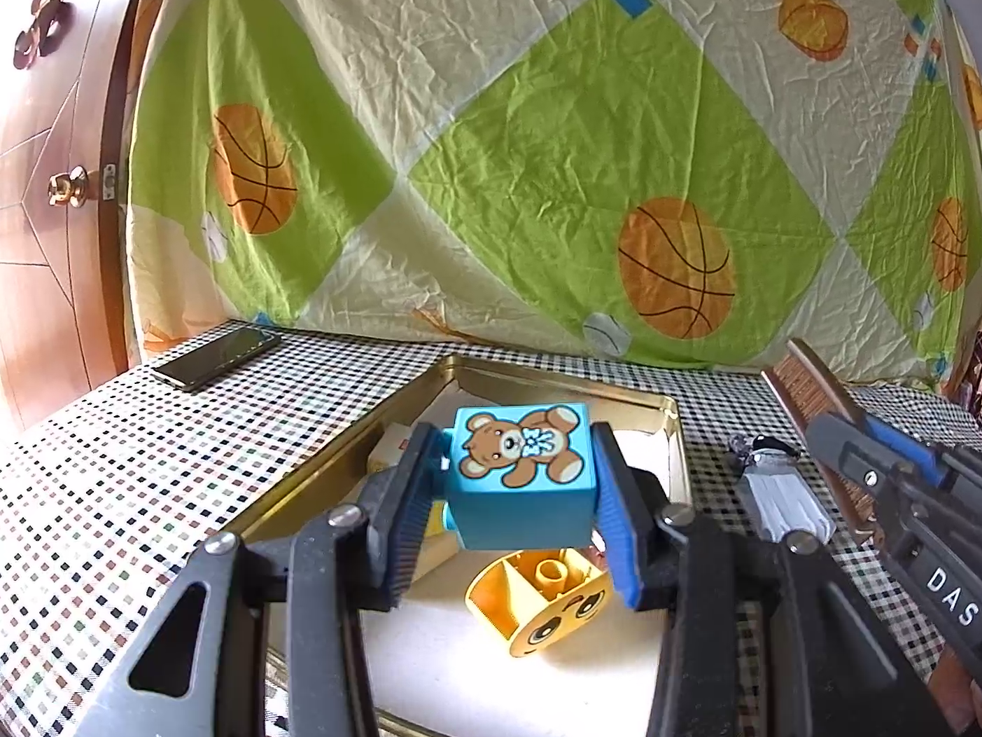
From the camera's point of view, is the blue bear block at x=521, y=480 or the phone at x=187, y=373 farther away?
The phone.

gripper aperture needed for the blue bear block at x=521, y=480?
3.8 centimetres.

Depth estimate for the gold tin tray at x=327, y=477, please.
21.5 centimetres.

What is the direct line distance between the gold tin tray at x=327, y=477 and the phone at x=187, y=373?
25.9 centimetres.

